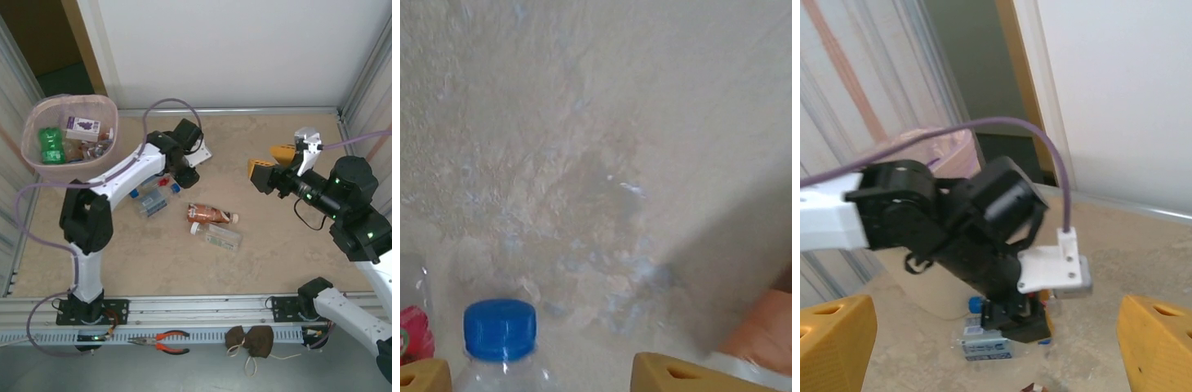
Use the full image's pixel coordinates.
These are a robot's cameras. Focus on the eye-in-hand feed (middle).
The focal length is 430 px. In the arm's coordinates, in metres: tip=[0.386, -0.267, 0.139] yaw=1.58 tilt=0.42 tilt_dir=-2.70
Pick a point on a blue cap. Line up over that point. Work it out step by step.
Blue cap: at (500, 331)
Where the gripper would land: (580, 270)
Error right in the image: about -0.030 m
Error up in the image: about -0.019 m
Image right, in the arm's axes = (cos(yaw), sin(yaw)) = (cos(1.58), sin(1.58)) = (-0.009, 1.000)
Image up, in the arm's axes = (-sin(yaw), cos(yaw)) = (-1.000, -0.009)
Move = error right * image right + error up * image up = -0.030 * (-0.009, 1.000) + (-0.019) * (-1.000, -0.009) = (0.019, -0.030) m
New position = tip + move = (0.386, -0.267) + (0.019, -0.030) = (0.405, -0.297) m
Distance to move = sqrt(0.019^2 + (-0.030)^2) = 0.036 m
Lined up already (within 0.02 m)? 0.036 >= 0.02, so no
